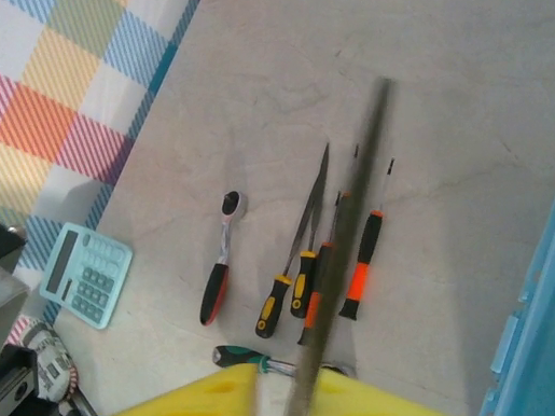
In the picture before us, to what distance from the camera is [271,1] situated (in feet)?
1.849

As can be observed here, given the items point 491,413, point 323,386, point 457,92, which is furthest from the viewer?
point 457,92

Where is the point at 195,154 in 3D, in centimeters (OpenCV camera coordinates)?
(-10.8, -7.0, 56.0)

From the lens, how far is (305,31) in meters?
0.505

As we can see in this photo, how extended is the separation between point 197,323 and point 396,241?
0.240m

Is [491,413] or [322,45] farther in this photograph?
[322,45]

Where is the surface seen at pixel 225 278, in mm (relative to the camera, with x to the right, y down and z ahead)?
(-55, 76, 451)

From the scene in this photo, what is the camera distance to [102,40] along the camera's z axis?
64.8cm

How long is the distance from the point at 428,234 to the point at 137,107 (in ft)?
1.816

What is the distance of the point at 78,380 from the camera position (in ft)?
1.862

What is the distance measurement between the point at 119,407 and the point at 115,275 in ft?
0.556

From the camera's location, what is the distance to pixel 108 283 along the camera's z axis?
572mm

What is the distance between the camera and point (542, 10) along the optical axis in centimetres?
34.6

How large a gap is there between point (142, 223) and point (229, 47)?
0.270m

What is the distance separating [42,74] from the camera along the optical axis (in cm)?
60.4

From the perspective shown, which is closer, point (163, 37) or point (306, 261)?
point (306, 261)

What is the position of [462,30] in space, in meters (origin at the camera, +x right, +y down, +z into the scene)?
(0.164, -0.157, 0.383)

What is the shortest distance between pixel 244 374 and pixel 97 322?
55.0 cm

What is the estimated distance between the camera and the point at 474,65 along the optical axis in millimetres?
366

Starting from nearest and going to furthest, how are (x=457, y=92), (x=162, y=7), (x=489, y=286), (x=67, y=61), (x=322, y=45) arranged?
(x=489, y=286)
(x=457, y=92)
(x=322, y=45)
(x=67, y=61)
(x=162, y=7)

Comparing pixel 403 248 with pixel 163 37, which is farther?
pixel 163 37

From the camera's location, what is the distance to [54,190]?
66.2 centimetres

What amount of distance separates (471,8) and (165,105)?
429 millimetres
